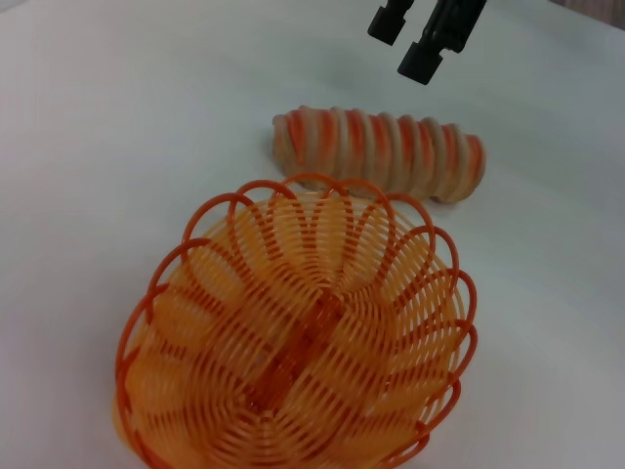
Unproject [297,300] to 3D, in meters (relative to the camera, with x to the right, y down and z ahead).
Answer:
(-0.004, 0.031, 0.287)

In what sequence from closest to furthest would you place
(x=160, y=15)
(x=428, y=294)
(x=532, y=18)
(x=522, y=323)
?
(x=428, y=294), (x=522, y=323), (x=160, y=15), (x=532, y=18)

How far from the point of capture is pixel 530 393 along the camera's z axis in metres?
0.294

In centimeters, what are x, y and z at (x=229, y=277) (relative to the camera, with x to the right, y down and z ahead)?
(-3.6, 1.9, 27.6)

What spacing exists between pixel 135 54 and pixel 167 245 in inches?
7.40

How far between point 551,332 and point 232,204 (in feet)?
0.612

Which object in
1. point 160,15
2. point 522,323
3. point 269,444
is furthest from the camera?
point 160,15

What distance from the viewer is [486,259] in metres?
0.356

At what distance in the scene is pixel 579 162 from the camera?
45.6 centimetres

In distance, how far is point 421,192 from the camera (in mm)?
371

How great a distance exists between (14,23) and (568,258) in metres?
0.408

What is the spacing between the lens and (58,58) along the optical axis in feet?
1.335

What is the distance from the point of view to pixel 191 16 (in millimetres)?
488

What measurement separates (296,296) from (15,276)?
13.1 cm

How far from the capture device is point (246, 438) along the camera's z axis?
9.32 inches

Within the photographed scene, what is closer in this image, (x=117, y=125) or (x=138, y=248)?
(x=138, y=248)

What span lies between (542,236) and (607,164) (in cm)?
12.8

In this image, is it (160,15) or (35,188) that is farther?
(160,15)

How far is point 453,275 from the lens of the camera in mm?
282

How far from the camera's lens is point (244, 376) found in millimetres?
255

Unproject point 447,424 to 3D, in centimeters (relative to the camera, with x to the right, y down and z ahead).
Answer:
(6.4, 8.5, 27.2)

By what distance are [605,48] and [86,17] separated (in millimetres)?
511
